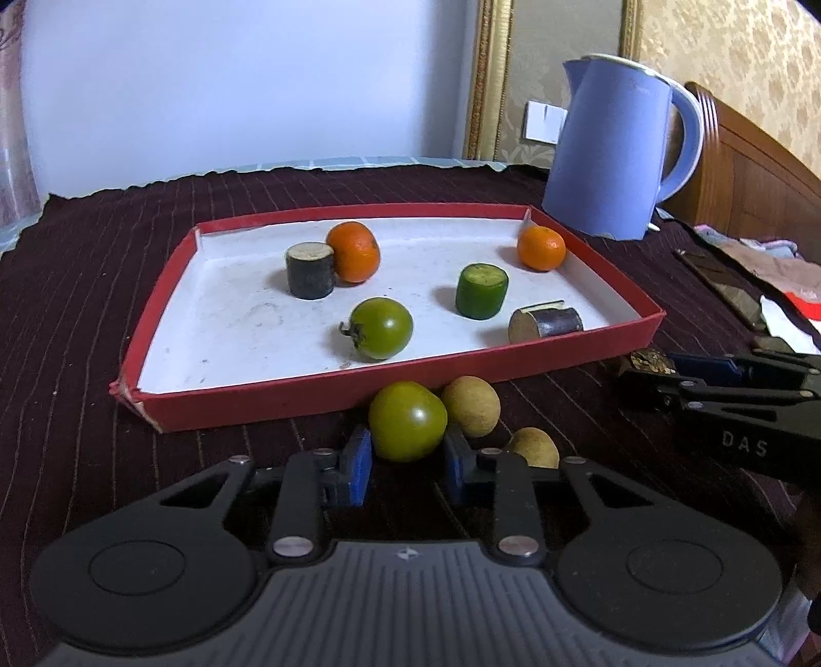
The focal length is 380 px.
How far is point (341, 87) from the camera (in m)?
0.715
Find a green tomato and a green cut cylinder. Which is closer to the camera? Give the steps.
Green tomato: pixel (406, 417), depth ≈ 13.9 cm
Green cut cylinder: pixel (483, 283), depth ≈ 23.5 cm
Comparison: 13.9 < 23.5
Closer to the camera: green tomato
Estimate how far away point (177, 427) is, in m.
0.152
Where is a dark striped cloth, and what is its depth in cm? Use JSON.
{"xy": [109, 272], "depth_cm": 27.2}
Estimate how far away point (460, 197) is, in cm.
46.5
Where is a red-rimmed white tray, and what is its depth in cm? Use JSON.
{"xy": [223, 348], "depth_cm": 20.9}
